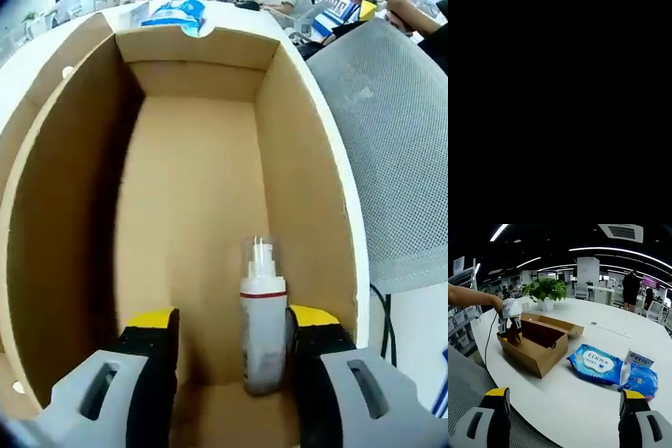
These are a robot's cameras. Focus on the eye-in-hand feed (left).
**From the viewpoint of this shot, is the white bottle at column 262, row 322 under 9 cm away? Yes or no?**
No

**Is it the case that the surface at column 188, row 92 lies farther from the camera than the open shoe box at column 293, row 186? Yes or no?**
Yes

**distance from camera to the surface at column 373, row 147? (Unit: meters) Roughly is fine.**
Roughly 0.21 m

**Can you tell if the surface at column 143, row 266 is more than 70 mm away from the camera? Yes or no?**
Yes

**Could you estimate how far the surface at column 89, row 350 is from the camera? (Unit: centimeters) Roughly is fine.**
Roughly 9 cm

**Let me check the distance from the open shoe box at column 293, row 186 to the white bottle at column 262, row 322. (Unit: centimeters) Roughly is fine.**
Roughly 9 cm

